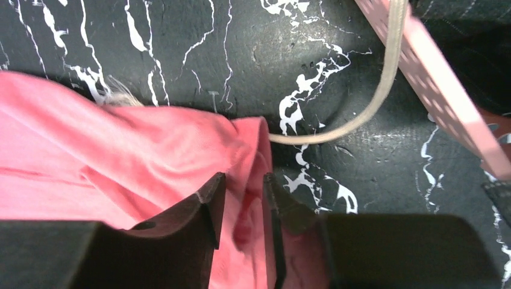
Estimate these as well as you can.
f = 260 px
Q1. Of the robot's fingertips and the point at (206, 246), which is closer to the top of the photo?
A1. the robot's fingertips

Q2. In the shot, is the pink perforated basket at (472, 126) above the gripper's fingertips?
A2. yes

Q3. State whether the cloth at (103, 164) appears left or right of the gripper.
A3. left

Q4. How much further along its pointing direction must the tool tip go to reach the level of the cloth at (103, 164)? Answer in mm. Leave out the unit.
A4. 33

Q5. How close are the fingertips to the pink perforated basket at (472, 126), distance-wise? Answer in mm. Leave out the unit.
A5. 105

